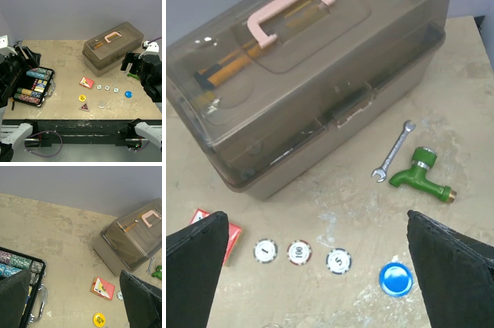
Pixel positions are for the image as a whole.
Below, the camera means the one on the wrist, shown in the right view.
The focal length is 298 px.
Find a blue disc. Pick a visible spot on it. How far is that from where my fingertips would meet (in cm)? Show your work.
Where the fingertips would meet: at (317, 220), depth ≈ 14.8 cm
Blue disc: at (395, 279), depth ≈ 45.0 cm
Ahead = object depth - fingertip depth = 45.0 - 14.8 = 30.2 cm
Right of the fingertips ≈ 11.6 cm
Down from the fingertips ≈ 14.4 cm
Total distance = √(ahead² + right² + down²) = √(30.2² + 11.6² + 14.4²) = 35.4 cm
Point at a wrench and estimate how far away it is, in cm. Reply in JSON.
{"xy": [393, 150], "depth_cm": 53.3}
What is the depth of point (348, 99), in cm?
43.0
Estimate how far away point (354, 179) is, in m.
0.523
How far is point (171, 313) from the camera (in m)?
0.088
